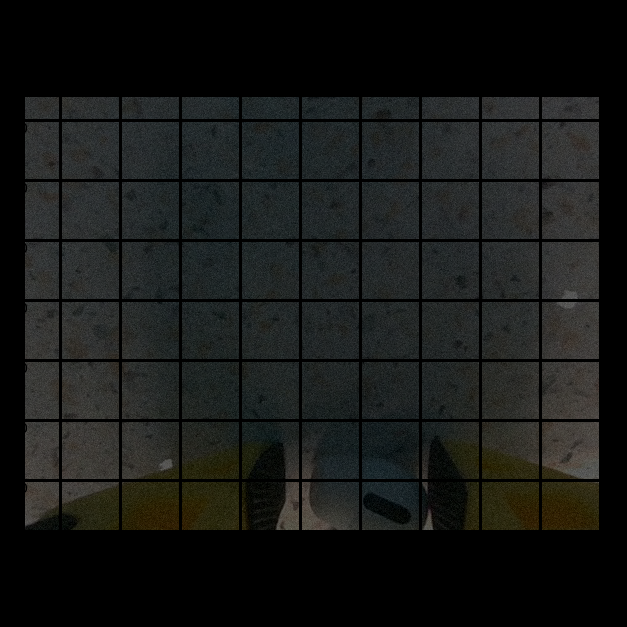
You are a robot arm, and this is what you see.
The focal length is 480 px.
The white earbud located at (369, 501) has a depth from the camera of 8.4 cm.
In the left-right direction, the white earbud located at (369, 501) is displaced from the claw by 0.3 cm to the right.
